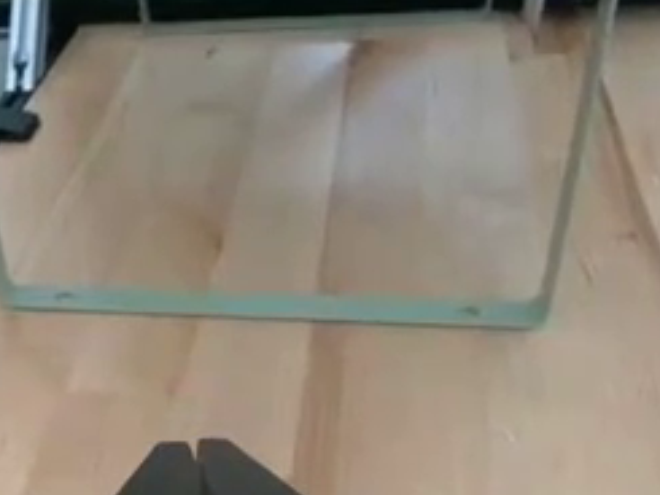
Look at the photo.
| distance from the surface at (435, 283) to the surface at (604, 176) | 0.120 m |
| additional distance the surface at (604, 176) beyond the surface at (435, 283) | 0.071 m |
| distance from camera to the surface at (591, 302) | 0.386 m |
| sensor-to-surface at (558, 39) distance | 0.599 m |
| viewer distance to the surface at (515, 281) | 0.398 m |
